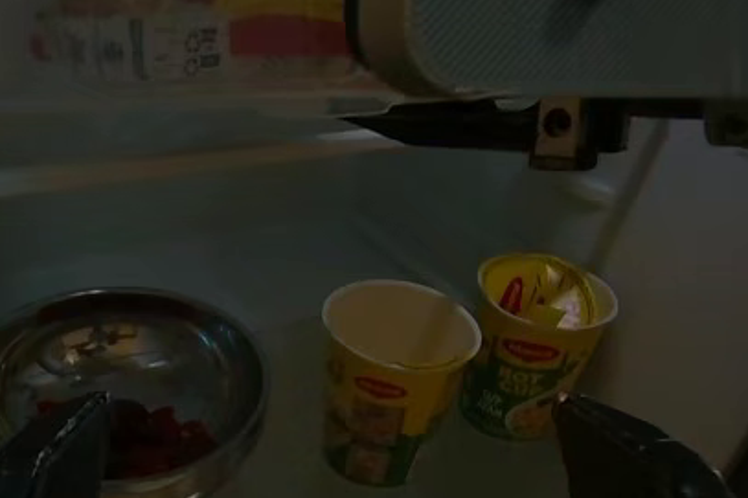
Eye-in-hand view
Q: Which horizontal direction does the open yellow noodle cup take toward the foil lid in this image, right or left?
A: Right
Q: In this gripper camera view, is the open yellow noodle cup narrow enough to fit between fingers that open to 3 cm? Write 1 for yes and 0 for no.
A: 0
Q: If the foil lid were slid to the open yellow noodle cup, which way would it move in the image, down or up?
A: Down
